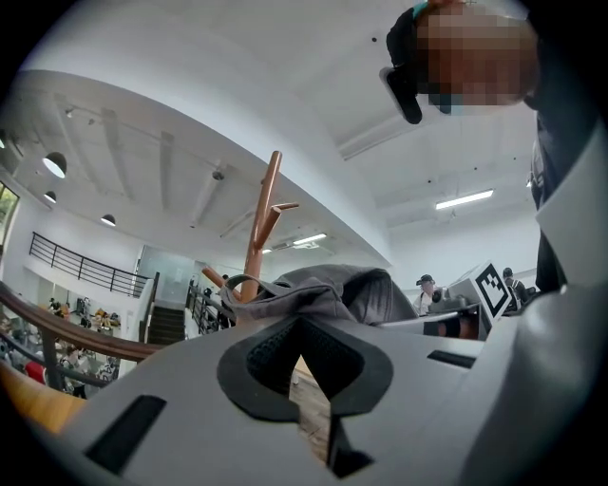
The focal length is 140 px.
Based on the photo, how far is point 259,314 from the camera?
0.106 meters

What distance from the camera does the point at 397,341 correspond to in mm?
58

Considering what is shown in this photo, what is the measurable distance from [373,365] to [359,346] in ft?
0.049

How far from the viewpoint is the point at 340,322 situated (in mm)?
90

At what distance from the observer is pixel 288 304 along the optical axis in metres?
0.105

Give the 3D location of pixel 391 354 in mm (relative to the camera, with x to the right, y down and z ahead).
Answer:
(40, 51, 48)

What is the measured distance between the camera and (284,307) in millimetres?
105

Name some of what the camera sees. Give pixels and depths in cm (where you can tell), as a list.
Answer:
- cap (323, 289): 10.6 cm
- wooden coat rack (261, 224)

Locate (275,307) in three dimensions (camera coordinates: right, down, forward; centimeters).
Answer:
(-2.2, 5.1, 10.5)

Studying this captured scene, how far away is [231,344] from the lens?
60 millimetres

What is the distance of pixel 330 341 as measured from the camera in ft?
0.232

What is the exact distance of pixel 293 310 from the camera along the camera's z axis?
0.105 metres
